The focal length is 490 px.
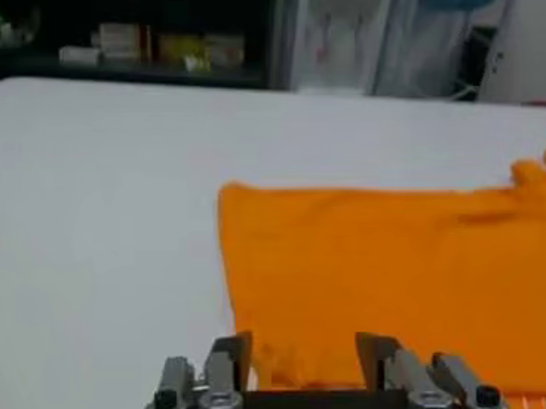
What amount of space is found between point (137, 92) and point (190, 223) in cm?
29.7

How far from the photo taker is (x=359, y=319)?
1.130ft

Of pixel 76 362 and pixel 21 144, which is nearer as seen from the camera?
pixel 76 362

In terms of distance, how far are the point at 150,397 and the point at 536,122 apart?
2.151 ft

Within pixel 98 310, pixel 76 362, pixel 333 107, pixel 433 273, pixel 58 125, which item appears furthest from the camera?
pixel 333 107

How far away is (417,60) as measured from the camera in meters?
2.041

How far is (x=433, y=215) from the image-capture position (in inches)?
18.09

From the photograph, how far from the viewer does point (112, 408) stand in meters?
0.275

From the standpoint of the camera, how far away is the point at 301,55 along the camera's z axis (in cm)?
163.3

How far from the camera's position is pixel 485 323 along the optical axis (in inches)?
13.78

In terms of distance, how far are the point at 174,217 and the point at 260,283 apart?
113 mm

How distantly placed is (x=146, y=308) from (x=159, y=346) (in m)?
0.035

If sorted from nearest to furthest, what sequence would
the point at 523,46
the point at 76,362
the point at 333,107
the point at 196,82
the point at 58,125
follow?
the point at 76,362, the point at 58,125, the point at 333,107, the point at 196,82, the point at 523,46

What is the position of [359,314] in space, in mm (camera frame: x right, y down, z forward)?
(63, 80, 349)

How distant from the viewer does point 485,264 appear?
40.7cm

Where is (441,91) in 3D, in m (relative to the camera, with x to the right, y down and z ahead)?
(0.727, -0.487, 2.107)

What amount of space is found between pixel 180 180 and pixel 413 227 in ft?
0.745

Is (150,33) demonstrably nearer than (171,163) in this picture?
No

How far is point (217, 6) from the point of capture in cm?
186.0

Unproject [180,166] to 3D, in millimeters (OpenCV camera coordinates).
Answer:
(-95, -38, 505)

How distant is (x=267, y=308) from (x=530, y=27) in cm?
212.7

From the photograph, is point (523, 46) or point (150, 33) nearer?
point (150, 33)

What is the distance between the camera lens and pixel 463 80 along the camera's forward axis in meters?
1.985
